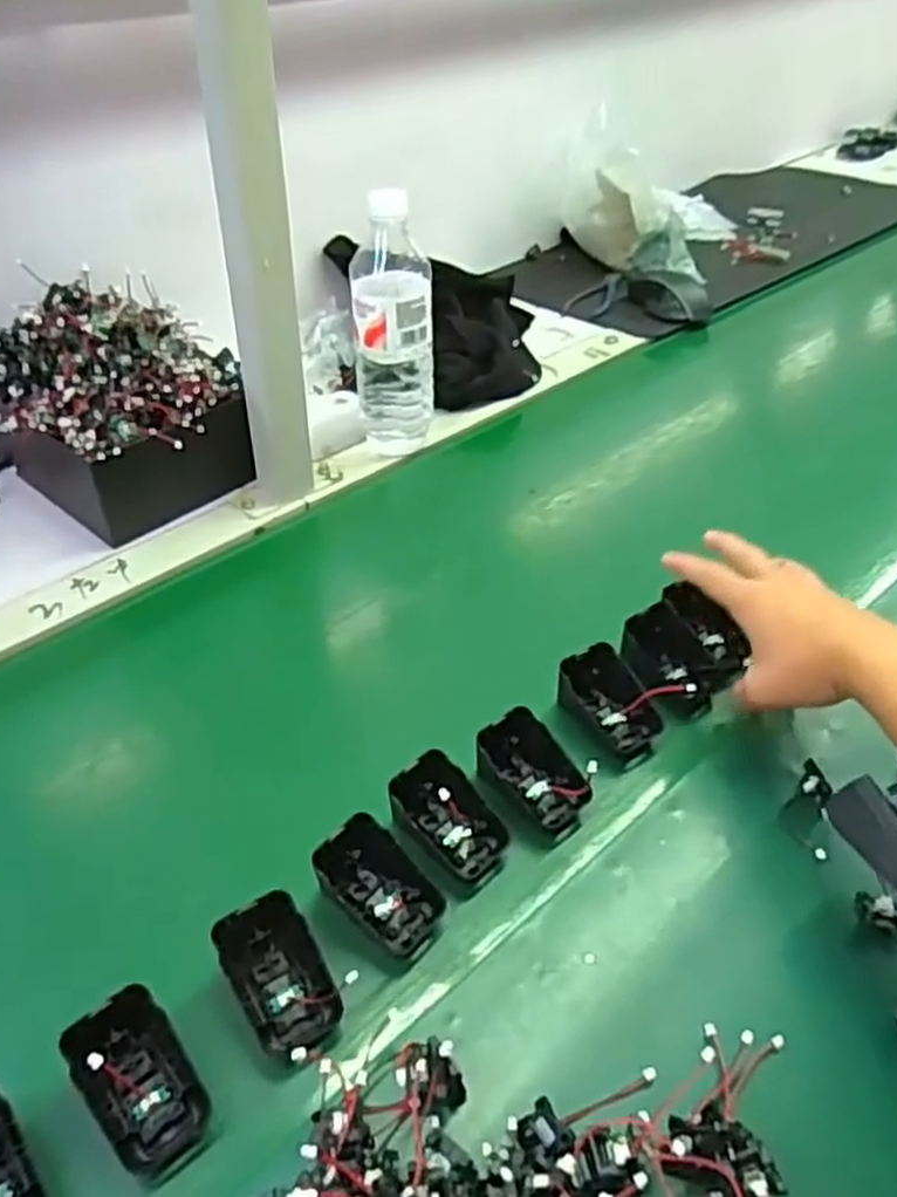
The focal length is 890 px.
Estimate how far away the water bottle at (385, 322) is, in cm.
78.1
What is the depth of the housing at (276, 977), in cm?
43.4
